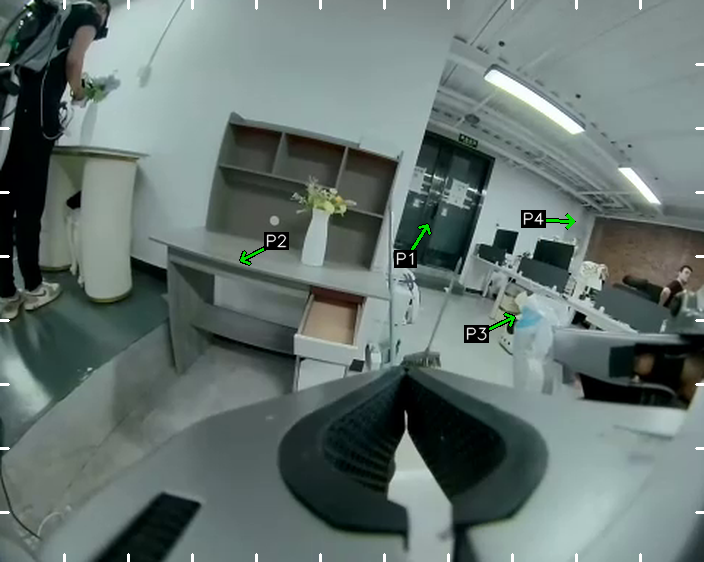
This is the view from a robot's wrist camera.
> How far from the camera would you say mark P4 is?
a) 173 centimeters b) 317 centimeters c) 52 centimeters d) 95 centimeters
b
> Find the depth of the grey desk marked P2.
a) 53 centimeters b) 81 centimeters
b
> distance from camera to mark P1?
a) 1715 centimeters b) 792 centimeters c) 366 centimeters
c
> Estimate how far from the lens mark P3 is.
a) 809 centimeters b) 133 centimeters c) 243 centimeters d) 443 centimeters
c
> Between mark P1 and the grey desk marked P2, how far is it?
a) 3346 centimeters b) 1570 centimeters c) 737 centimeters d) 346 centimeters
d
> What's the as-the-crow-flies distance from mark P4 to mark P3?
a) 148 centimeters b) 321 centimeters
b
